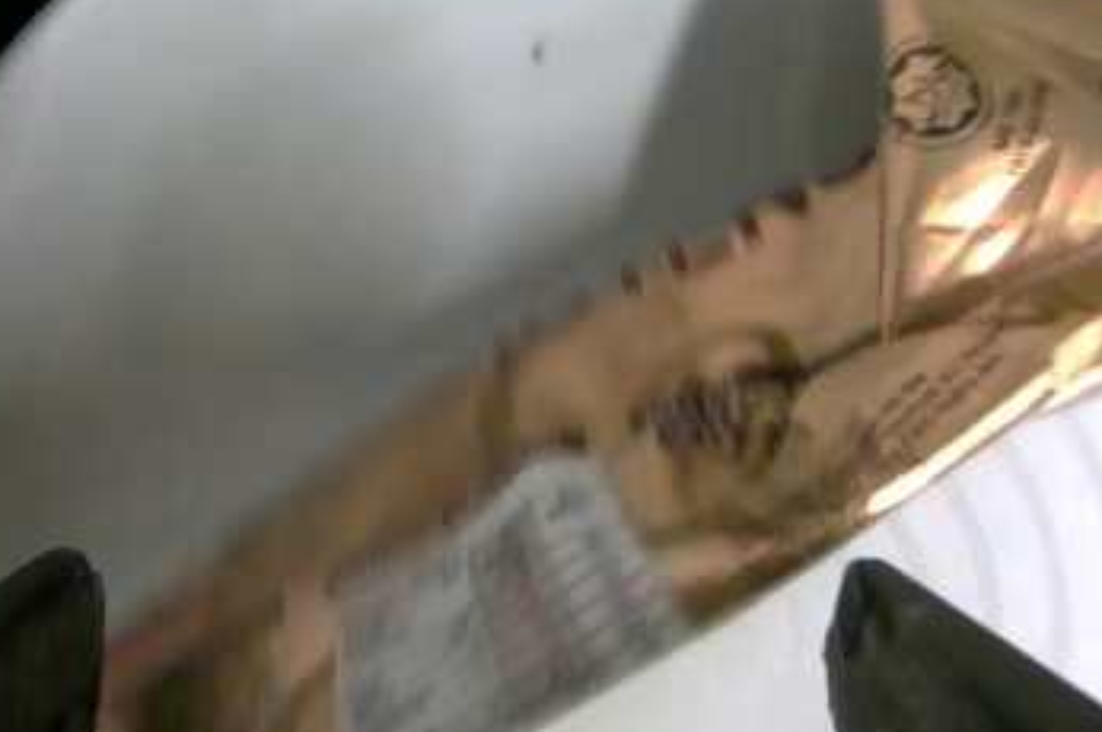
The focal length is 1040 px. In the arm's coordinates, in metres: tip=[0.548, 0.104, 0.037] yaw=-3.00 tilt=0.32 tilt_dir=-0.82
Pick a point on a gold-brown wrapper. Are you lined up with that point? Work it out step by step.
Gold-brown wrapper: at (797, 364)
Spot straight below the gripper: (508, 477)
Gap right in the image ≈ 0.029 m
Gap up in the image ≈ 0.025 m
Image right, in the arm's axes = (cos(yaw), sin(yaw)) = (cos(-3.00), sin(-3.00)) = (-0.990, -0.141)
Image up, in the arm's axes = (-sin(yaw), cos(yaw)) = (0.141, -0.990)
Move = gap right × image right + gap up × image up = 0.029 × (-0.990, -0.141) + 0.025 × (0.141, -0.990) = (-0.025, -0.029) m
Target = tip + move = (0.548, 0.104) + (-0.025, -0.029) = (0.523, 0.075) m
Distance to move = √((-0.025)² + (-0.029)²) = 0.038 m
Lined up (within 0.02 m)? 0.038 ≥ 0.02, so no
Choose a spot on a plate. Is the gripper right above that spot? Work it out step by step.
Plate: at (485, 39)
Spot straight below the gripper: (508, 477)
Gap right in the image ≈ -0.003 m
Gap up in the image ≈ 0.052 m
Image right, in the arm's axes = (cos(yaw), sin(yaw)) = (cos(-3.00), sin(-3.00)) = (-0.990, -0.141)
Image up, in the arm's axes = (-sin(yaw), cos(yaw)) = (0.141, -0.990)
Move = gap right × image right + gap up × image up = -0.003 × (-0.990, -0.141) + 0.052 × (0.141, -0.990) = (0.010, -0.051) m
Target = tip + move = (0.548, 0.104) + (0.010, -0.051) = (0.558, 0.053) m
Distance to move = √(0.010² + (-0.051)²) = 0.052 m
Lined up (within 0.02 m)? 0.052 ≥ 0.02, so no
